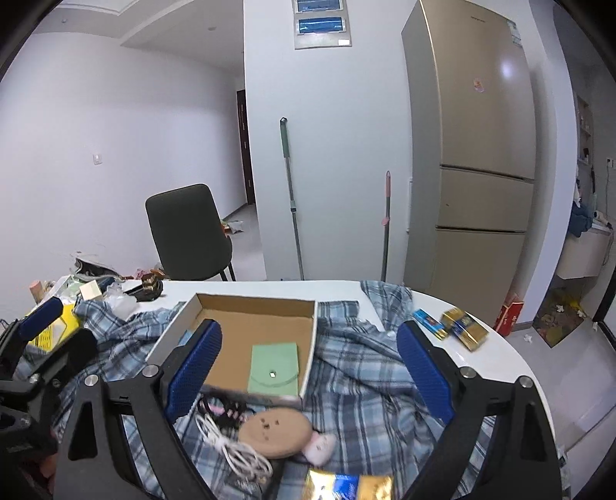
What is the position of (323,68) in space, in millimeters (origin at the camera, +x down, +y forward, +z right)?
(-1076, 1029, 96)

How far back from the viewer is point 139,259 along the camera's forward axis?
181.9 centimetres

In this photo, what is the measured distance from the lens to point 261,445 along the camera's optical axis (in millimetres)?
180

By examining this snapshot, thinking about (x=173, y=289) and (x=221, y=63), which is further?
(x=221, y=63)

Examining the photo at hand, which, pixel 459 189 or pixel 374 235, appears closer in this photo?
pixel 459 189

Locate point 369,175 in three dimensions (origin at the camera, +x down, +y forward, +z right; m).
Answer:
(-0.470, 1.282, 0.362)

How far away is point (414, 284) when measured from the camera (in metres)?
1.230

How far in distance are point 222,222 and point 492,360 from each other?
3.496m

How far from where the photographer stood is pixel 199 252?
1172mm

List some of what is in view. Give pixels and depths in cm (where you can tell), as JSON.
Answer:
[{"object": "dark chair", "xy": [189, 235], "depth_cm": 109.2}, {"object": "tan round plush", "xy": [274, 433], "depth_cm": 20.1}, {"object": "fridge", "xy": [474, 162], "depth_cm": 69.7}, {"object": "blue plaid cloth", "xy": [366, 389], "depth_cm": 27.8}, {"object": "coiled white cable", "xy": [235, 450]}, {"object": "green pouch", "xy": [274, 369], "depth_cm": 30.9}]

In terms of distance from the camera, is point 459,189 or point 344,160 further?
point 344,160

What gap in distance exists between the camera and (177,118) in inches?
82.64

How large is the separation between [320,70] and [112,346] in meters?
1.496

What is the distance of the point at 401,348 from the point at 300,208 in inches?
54.53

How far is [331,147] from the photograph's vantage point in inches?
49.12

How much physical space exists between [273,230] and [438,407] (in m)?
1.518

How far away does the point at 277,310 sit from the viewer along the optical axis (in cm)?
41.3

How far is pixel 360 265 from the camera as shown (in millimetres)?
1545
